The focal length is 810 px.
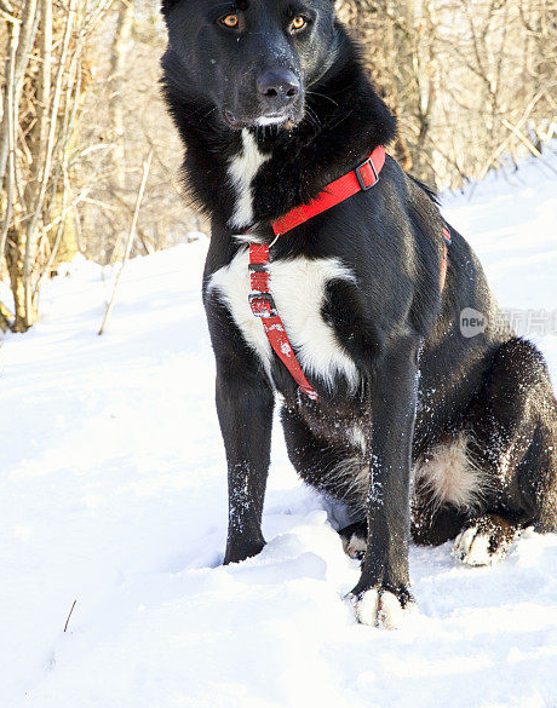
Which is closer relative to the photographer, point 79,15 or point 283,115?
point 283,115

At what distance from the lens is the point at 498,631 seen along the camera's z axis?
71.4 inches

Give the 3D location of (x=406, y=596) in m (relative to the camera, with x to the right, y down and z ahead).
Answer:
(0.31, 0.58, 1.96)

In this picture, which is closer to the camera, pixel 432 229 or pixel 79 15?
pixel 432 229

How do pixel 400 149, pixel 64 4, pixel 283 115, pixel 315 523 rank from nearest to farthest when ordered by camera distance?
pixel 283 115, pixel 315 523, pixel 64 4, pixel 400 149

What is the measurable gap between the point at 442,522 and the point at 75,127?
176 inches

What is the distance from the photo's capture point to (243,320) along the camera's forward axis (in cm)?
216

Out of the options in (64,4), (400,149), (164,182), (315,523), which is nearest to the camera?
(315,523)

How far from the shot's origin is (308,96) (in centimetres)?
216

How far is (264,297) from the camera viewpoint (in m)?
2.08

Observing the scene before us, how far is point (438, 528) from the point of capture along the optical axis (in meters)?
2.58

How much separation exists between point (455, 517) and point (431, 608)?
58 centimetres

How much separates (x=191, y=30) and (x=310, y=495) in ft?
4.99

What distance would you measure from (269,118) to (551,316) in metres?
2.31

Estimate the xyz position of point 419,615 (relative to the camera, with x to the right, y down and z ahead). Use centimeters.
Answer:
(33, 61, 193)

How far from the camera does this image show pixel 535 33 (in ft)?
28.0

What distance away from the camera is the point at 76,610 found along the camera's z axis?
6.87ft

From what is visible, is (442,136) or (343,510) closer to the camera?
(343,510)

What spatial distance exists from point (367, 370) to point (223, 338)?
0.40m

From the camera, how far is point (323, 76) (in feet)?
7.11

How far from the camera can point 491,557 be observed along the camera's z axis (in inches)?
90.8

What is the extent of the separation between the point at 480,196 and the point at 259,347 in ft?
20.3

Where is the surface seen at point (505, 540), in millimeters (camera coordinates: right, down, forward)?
(657, 539, 2362)
